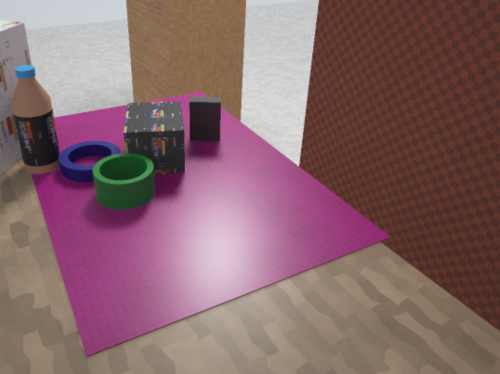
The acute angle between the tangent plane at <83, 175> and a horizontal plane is 90 deg.
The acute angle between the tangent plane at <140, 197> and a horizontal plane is 90 deg.
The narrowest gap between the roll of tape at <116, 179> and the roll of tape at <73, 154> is 1.2 centimeters.
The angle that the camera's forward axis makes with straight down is 57 deg.
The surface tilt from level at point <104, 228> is 0 deg.
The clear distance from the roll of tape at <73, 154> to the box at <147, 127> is 1.2 centimeters.
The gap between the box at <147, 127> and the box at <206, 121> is 1.7 centimeters.
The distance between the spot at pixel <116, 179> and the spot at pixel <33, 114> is 17.2 centimeters.
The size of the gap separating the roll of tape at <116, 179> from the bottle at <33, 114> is 10.7 centimeters.
